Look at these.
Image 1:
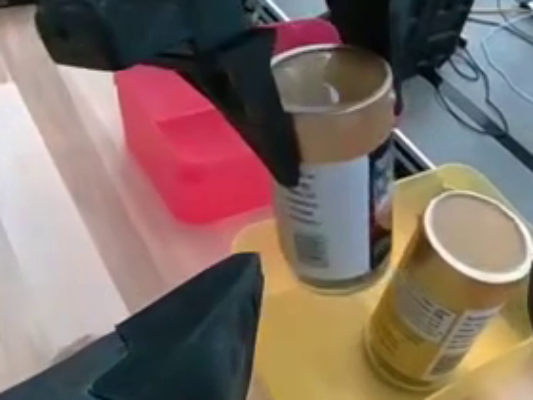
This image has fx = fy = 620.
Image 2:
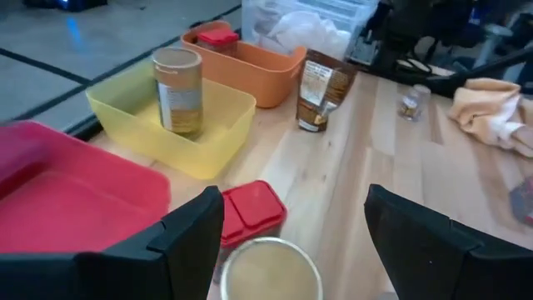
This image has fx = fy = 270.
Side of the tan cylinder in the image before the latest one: right.
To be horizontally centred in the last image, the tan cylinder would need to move right.
